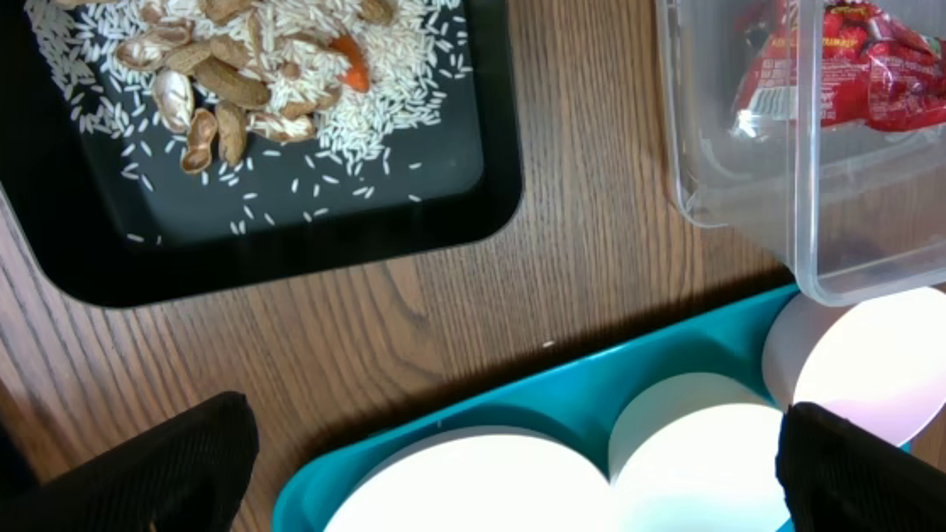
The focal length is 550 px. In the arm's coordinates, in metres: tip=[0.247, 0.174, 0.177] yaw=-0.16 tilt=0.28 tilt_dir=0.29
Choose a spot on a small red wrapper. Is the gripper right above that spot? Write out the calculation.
Small red wrapper: pixel (902, 77)
Going straight down, the gripper lands at: (419, 176)
Offset right in the picture ≈ 0.238 m
Offset up in the picture ≈ 0.048 m
Picture right, in the arm's axes = (cos(yaw), sin(yaw)) = (cos(-0.16), sin(-0.16)) = (0.987, -0.159)
Picture up, in the arm's axes = (-sin(yaw), cos(yaw)) = (0.159, 0.987)
Move = offset right · picture right + offset up · picture up = 0.238 · (0.987, -0.159) + 0.048 · (0.159, 0.987) = (0.243, 0.010) m
Goal = tip + move = (0.247, 0.174) + (0.243, 0.010) = (0.490, 0.184) m
Distance to move = √(0.243² + 0.010²) = 0.243 m
Lined up (within 0.02 m)? 0.243 ≥ 0.02, so no
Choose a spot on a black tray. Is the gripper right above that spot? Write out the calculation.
Black tray: pixel (82, 207)
Going straight down, the gripper lands at: (419, 176)
Offset right in the picture ≈ -0.138 m
Offset up in the picture ≈ -0.004 m
Picture right, in the arm's axes = (cos(yaw), sin(yaw)) = (cos(-0.16), sin(-0.16)) = (0.987, -0.159)
Picture up, in the arm's axes = (-sin(yaw), cos(yaw)) = (0.159, 0.987)
Move = offset right · picture right + offset up · picture up = -0.138 · (0.987, -0.159) + (-0.004) · (0.159, 0.987) = (-0.137, 0.018) m
Goal = tip + move = (0.247, 0.174) + (-0.137, 0.018) = (0.110, 0.192) m
Distance to move = √((-0.137)² + 0.018²) = 0.138 m
Lined up (within 0.02 m)? 0.138 ≥ 0.02, so no
